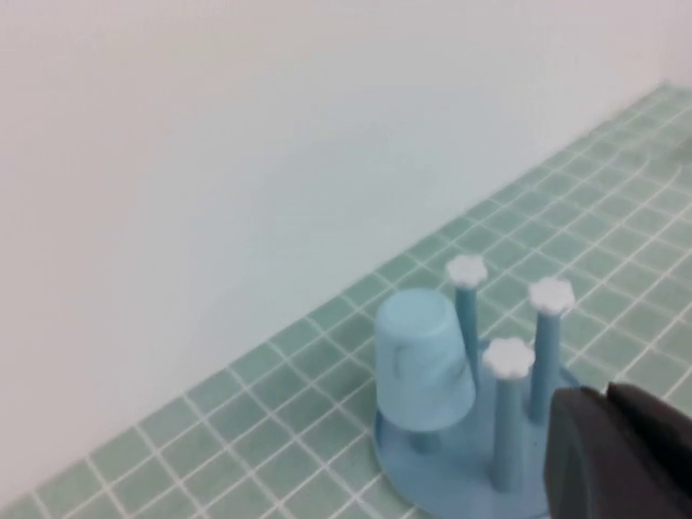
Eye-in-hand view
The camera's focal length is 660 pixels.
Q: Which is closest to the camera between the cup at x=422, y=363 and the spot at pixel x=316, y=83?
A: the cup at x=422, y=363
